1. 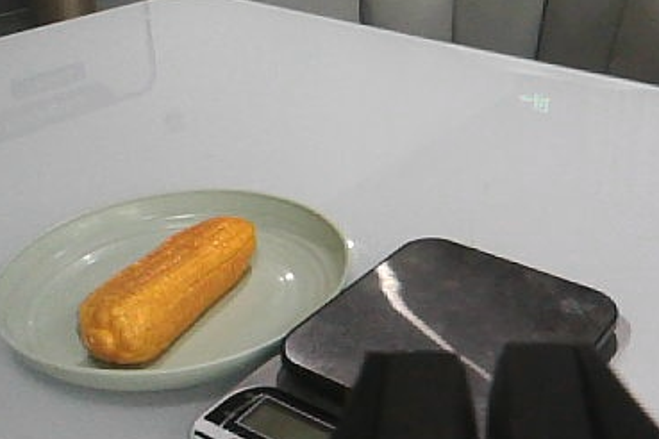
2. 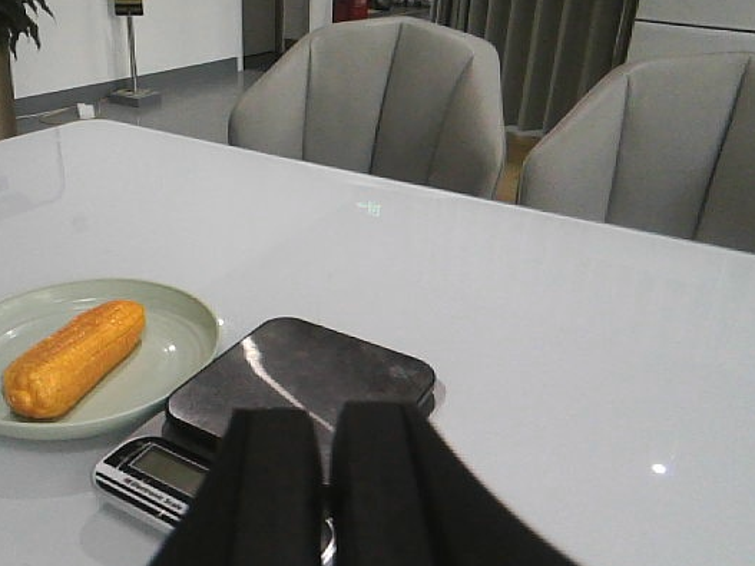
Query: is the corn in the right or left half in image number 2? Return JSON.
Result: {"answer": "left"}
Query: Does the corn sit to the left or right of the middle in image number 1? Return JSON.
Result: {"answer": "left"}
